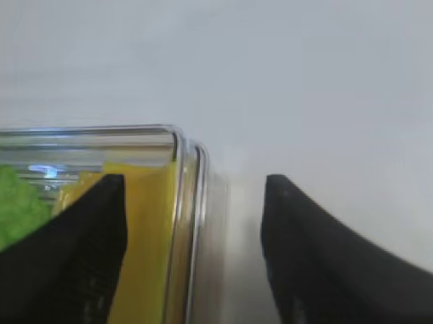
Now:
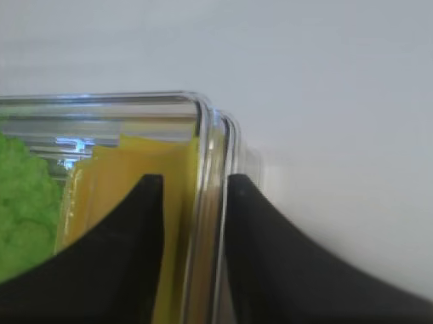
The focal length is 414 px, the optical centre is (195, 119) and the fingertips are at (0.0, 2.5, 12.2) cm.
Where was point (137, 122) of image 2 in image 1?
[121, 149]
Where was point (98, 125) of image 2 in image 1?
[84, 154]
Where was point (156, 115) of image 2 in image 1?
[140, 143]
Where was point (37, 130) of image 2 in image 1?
[28, 159]
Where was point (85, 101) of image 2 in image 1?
[72, 133]
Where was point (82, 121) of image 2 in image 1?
[69, 150]
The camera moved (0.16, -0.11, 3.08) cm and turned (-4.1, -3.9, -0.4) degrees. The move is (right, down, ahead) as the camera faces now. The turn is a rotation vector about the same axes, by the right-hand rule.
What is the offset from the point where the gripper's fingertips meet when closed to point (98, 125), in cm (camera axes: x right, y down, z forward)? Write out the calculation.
Match in image 1: (84, 154)
Lens distortion: small
Without the rotation = (84, 154) rotated by (4.1, 3.9, 0.4) degrees = (114, 123)
Parallax in x = 114 − 98 = 16 px
Pixels from centre = 114 − 195 = -81 px
Depth = (focal length × move right − pixels from centre × move ahead) / parallax = (414 × 0.16 − (-81) × 3.08) / 16 = (66.24 − (-249.48)) / 16 = 315.72 / 16 = 19.7 cm
Right of the camera = (x − centre x) × depth / focal length = (98 − 195) × 19.7 / 414 = -4.6 cm
Down from the camera = (y − centre y) × depth / focal length = (125 − 119) × 19.7 / 414 = 0.3 cm
Offset = (right, down, depth) − fingertips = (-4.6, 0.3, 19.7) − (0.0, 2.5, 12.2) = (-4.6, -2.2, 7.5) cm
Between the fingers? no
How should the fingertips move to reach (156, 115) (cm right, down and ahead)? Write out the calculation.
Match in image 1: (140, 143)
Lens distortion: small, but the shift is too small to rely on once the turn is undone
Depth by eye ≈ 17.0 cm
Right of the camera = (x − centre x) × depth / focal length = (156 − 195) × 17.0 / 414 = -1.6 cm
Down from the camera = (y − centre y) × depth / focal length = (115 − 119) × 17.0 / 414 = -0.2 cm
Offset = (right, down, depth) − fingertips = (-1.6, -0.2, 17.0) − (0.0, 2.5, 12.2) = (-1.6, -2.7, 4.8) cm
Between the fingers? no
